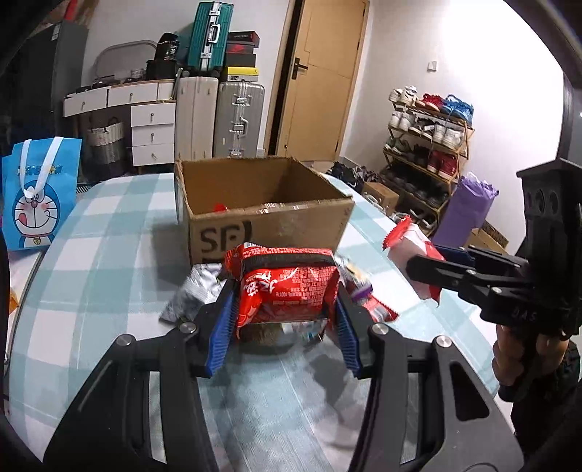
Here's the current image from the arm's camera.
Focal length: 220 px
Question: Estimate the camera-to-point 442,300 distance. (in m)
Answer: 0.39 meters

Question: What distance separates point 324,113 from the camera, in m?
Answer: 2.73 meters

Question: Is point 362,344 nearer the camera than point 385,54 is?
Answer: yes

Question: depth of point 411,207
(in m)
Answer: 2.07 meters

